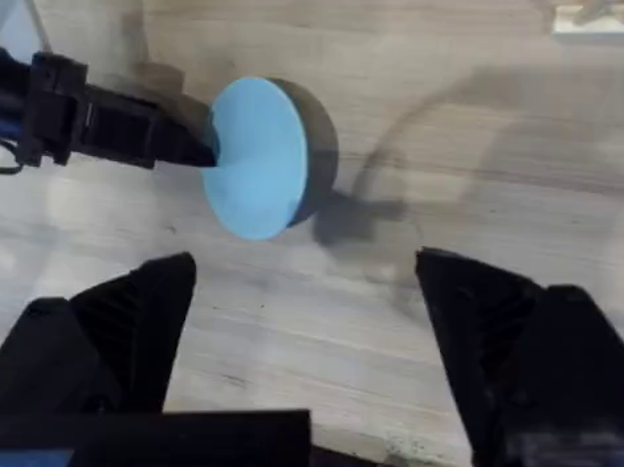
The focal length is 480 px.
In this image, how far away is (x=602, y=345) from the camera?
0.396ft

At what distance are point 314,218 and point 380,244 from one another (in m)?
0.053

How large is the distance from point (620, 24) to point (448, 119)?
4.30 inches

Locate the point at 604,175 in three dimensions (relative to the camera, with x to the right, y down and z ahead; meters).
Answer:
(0.189, -0.038, 0.317)

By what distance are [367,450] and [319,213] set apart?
0.659 ft

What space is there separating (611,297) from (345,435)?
227mm

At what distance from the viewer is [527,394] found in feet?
0.359

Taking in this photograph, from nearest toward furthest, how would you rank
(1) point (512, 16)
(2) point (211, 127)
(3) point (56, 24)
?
(1) point (512, 16) < (2) point (211, 127) < (3) point (56, 24)

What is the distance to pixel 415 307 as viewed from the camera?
36.6 centimetres

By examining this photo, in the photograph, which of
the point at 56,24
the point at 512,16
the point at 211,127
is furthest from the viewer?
the point at 56,24

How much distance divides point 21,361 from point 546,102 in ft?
1.052

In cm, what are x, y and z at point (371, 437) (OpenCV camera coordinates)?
(4.8, 16.7, 39.8)

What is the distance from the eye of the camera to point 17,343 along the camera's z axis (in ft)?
0.413

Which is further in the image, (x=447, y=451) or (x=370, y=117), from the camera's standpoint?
(x=447, y=451)

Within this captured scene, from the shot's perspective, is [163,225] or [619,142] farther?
[163,225]

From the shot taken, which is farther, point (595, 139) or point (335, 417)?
point (335, 417)

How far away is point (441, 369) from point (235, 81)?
263 mm

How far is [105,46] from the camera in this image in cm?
38.2

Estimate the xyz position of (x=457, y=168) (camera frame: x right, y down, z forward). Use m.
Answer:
(0.101, -0.045, 0.338)

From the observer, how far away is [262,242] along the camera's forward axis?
384 millimetres

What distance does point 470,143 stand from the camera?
0.332 metres

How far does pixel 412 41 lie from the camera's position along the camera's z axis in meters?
0.328

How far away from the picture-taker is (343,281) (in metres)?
0.375
